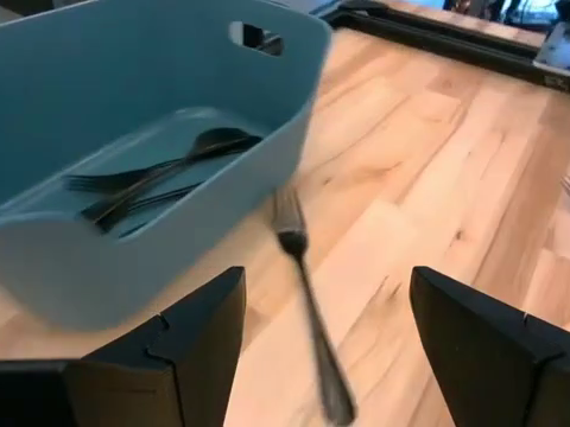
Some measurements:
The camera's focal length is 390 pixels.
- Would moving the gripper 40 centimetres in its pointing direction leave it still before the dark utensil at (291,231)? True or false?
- False.
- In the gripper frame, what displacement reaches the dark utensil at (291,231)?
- 1.2 centimetres to the left, 5.5 centimetres down, 17.6 centimetres forward.
